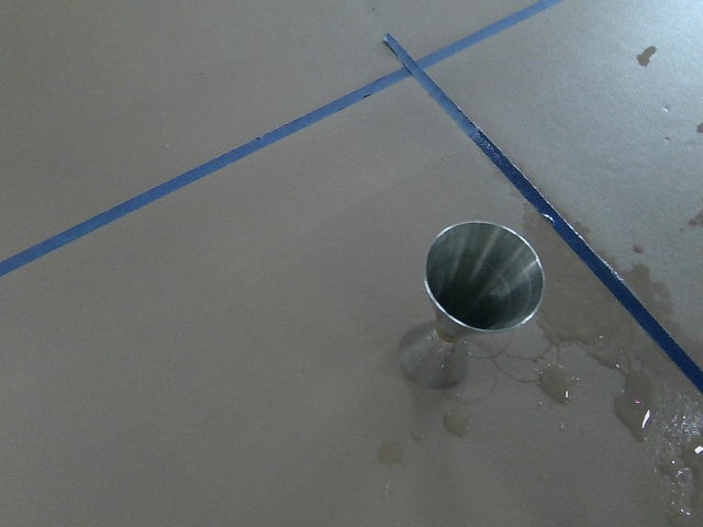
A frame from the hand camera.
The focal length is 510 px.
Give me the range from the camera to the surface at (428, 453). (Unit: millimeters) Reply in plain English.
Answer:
The surface at (428, 453) has a depth from the camera of 282 millimeters.
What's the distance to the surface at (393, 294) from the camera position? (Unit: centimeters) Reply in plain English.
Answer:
The surface at (393, 294) has a depth from the camera of 32.1 centimeters.
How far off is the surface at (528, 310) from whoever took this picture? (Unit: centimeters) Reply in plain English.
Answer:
The surface at (528, 310) sits 20.1 centimeters from the camera.
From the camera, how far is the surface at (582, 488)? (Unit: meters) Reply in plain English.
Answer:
The distance from the camera to the surface at (582, 488) is 0.276 meters.
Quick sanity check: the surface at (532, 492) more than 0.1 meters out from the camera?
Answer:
yes
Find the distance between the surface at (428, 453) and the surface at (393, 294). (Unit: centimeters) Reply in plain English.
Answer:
Measured point to point, the surface at (428, 453) and the surface at (393, 294) are 9.5 centimeters apart.
